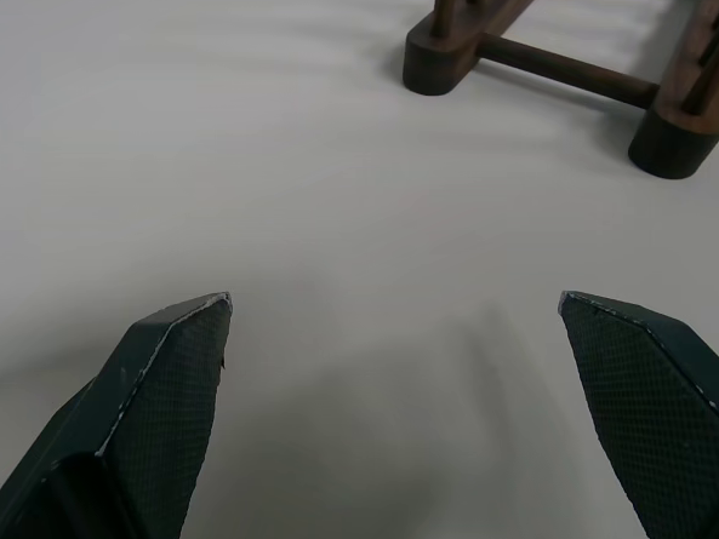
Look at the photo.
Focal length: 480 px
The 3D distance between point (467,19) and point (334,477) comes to 18.6 cm.
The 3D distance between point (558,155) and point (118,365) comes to 16.7 cm.
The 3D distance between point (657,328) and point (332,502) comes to 6.9 cm.
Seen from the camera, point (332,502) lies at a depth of 9.8 cm.
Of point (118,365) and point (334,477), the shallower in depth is point (118,365).
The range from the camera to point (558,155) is 17.9 cm.
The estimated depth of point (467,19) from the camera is 19.9 cm.
